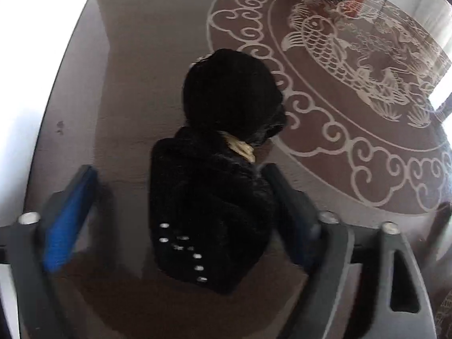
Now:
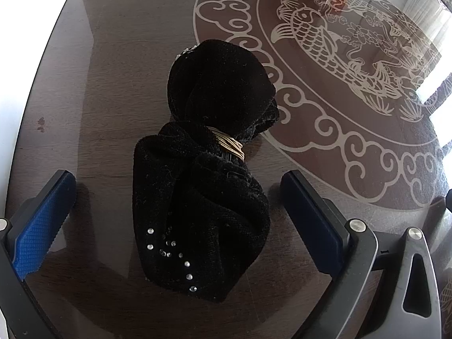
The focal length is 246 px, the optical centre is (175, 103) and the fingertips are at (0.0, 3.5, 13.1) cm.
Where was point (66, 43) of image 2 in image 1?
[84, 51]
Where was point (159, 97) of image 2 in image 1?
[174, 103]
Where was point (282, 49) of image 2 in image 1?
[292, 57]
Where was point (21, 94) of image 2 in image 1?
[41, 99]
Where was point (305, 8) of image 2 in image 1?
[316, 16]
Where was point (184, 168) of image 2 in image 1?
[196, 168]
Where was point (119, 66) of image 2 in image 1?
[136, 74]
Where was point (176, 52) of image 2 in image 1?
[191, 60]
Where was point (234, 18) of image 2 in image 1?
[247, 27]
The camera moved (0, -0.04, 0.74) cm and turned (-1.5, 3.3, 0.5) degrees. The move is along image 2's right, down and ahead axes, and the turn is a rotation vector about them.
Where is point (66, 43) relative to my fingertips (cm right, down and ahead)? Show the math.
Same point in image 1: (84, 51)
Lens distortion: too large to triangulate
Estimated depth: about 17.6 cm
Right of the camera: about -8.6 cm
Down from the camera: about -4.7 cm
From the fingertips = (right, down, depth) - fingertips = (-8.6, -4.7, 17.6) - (0.0, 3.5, 13.1) = (-8.6, -8.2, 4.5) cm
Would closing now pinch that exact spot? no
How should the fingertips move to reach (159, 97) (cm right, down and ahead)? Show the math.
Same point in image 1: (174, 103)
Lens distortion: small
Without the rotation = (174, 103) rotated by (1.5, -3.3, -0.5) degrees = (160, 97)
Parallax in x = 160 - 159 = 1 px, too small to triangulate
Estimated depth: about 14.4 cm
Right of the camera = (x - centre x) * depth / focal length = (159 - 175) * 14.4 / 246 = -0.9 cm
Down from the camera = (y - centre y) * depth / focal length = (97 - 103) * 14.4 / 246 = -0.4 cm
From the fingertips = (right, down, depth) - fingertips = (-0.9, -0.4, 14.4) - (0.0, 3.5, 13.1) = (-0.9, -3.9, 1.3) cm
Would closing now pinch that exact spot? no
